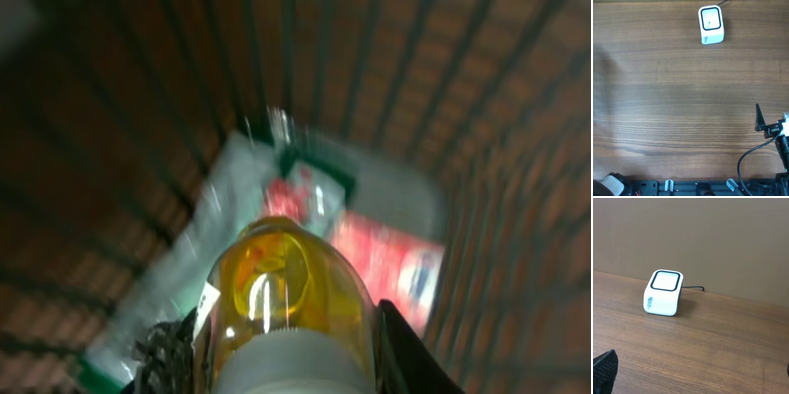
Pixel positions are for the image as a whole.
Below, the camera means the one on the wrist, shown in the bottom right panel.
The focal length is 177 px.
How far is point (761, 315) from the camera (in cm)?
53.6
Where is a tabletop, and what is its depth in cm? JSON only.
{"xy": [748, 350], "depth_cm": 38.7}
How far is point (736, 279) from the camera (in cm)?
60.6
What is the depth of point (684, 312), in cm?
49.8
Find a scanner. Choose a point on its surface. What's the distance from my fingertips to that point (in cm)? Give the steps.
Where the fingertips would meet: at (702, 360), depth ~ 9.5 cm
Scanner: at (663, 292), depth ~ 46.1 cm
Forward = object depth - fingertip depth = 46.1 - 9.5 = 36.6 cm
Right of the fingertips ~ -10.1 cm
Down from the fingertips ~ -4.4 cm
Total distance = sqrt(forward**2 + right**2 + down**2) = sqrt(36.6**2 + (-10.1)**2 + (-4.4)**2) = 38.2 cm
